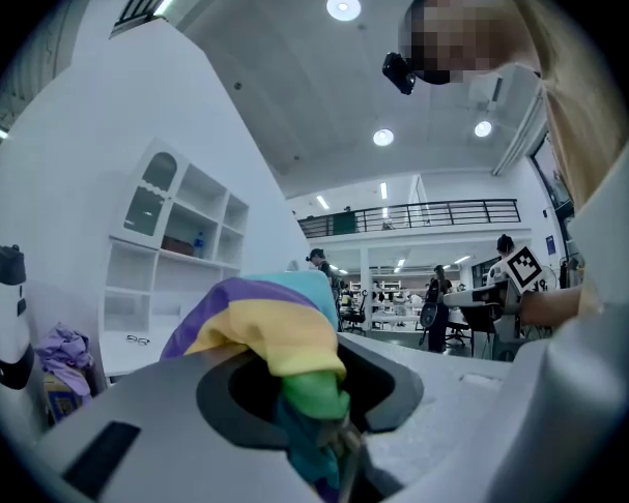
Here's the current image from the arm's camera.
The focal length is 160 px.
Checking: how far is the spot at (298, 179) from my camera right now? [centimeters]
631.4 cm
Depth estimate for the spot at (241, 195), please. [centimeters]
168.2 cm
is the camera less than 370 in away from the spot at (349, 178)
Yes
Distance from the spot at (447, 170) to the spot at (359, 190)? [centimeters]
369.2 cm
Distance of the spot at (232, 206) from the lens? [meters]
1.416 m
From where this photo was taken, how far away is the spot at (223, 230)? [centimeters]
125.6 cm
